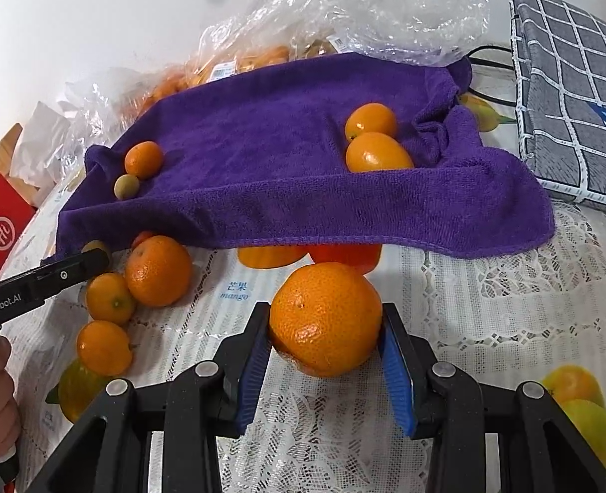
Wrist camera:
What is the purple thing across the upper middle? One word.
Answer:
Towel
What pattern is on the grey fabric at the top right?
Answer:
White grid lines
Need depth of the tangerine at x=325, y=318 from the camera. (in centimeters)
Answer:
Close to 9.5 cm.
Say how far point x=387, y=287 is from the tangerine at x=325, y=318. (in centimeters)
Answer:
Around 5.4 cm, point to point.
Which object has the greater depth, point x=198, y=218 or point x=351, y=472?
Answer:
Point x=198, y=218, it's more distant.
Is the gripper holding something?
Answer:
Yes, it is holding a round orange fruit.
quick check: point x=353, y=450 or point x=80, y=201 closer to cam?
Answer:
Point x=353, y=450.
